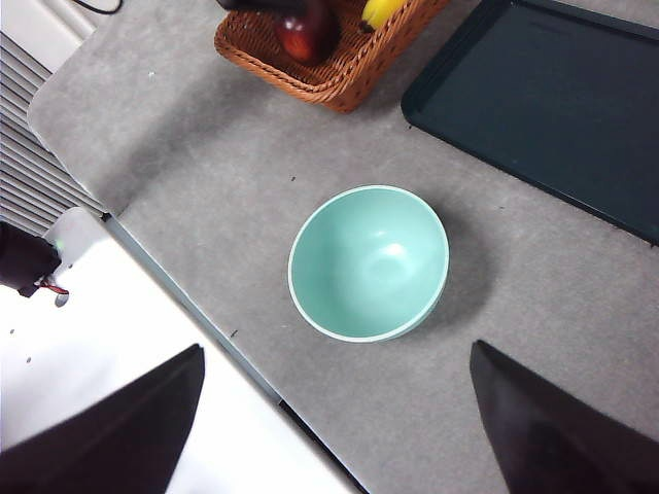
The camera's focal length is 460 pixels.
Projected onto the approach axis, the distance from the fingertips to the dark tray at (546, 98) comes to 11.9 inches.
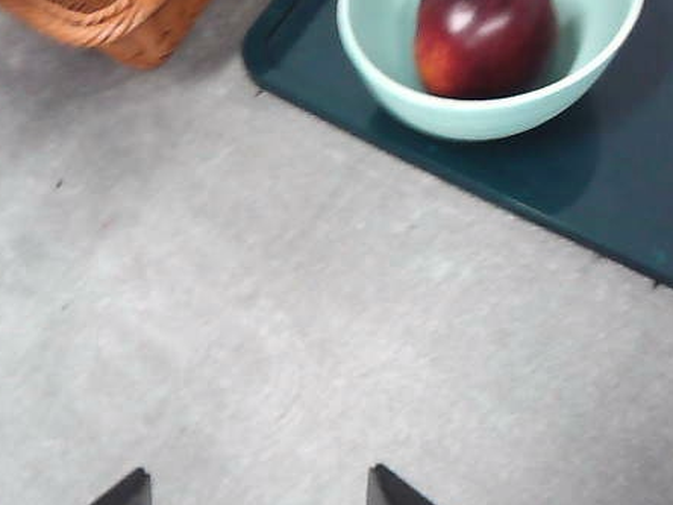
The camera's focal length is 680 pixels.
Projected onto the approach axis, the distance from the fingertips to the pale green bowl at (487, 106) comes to 6.9 inches.
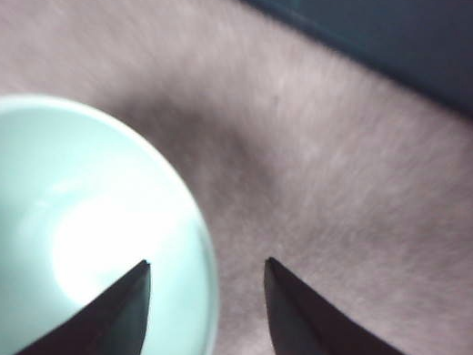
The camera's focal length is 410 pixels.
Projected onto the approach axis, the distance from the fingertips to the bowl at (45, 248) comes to 2.1 inches.
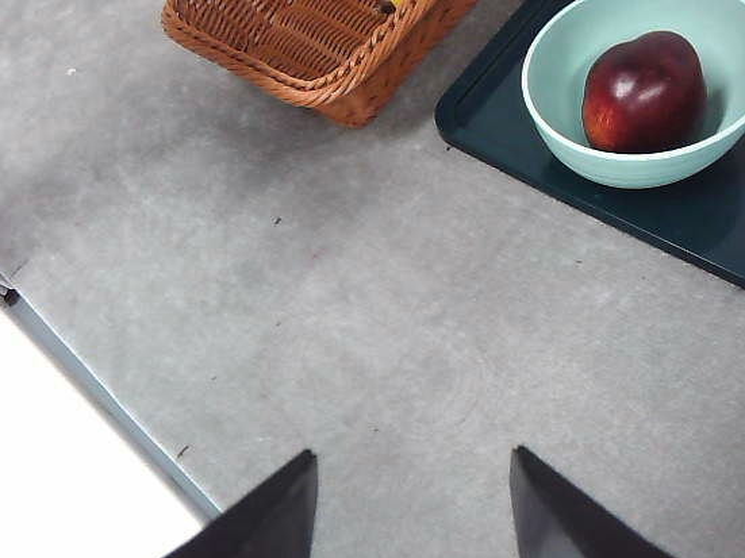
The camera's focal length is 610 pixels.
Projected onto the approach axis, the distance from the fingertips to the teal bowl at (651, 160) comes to 7.4 inches.
